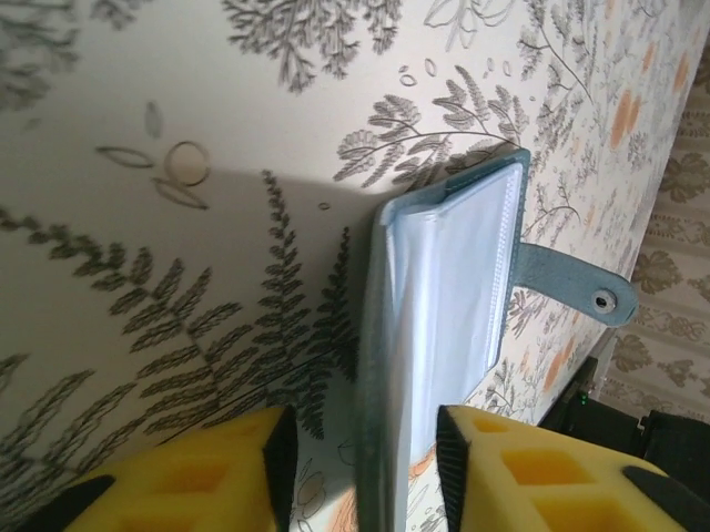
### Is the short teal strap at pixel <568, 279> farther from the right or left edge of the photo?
Left

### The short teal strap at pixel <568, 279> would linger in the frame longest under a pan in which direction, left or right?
Right

